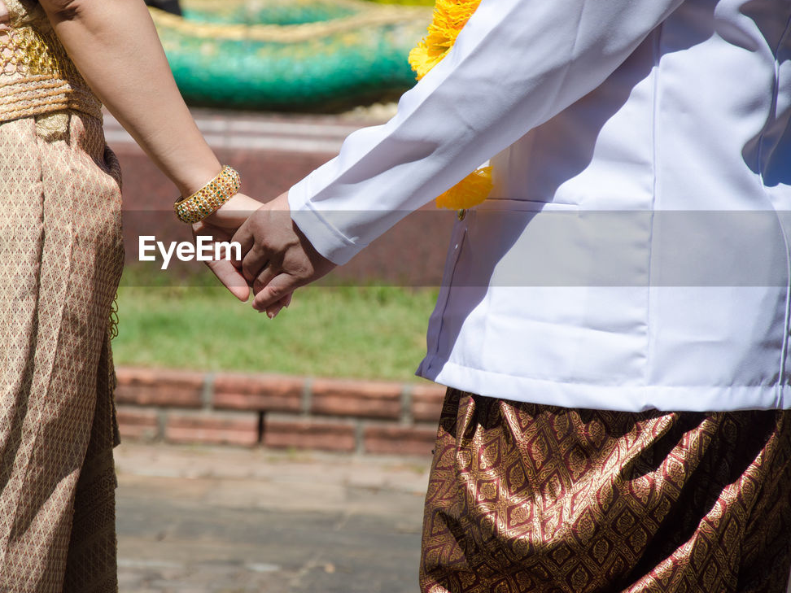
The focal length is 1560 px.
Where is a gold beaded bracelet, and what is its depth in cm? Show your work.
Pixel: (209, 196)
Edge pixels: (180, 218), (239, 174)
Size in the image = √((239 - 180)² + (218 - 174)²) = 74 px
Real size ≈ 7.3 cm
Depth = focal length · real size / size in the image = 1560 · 7.3 / 74 = 153.9 cm
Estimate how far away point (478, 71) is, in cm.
138.1
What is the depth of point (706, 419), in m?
1.380
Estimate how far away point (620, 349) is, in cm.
138.1
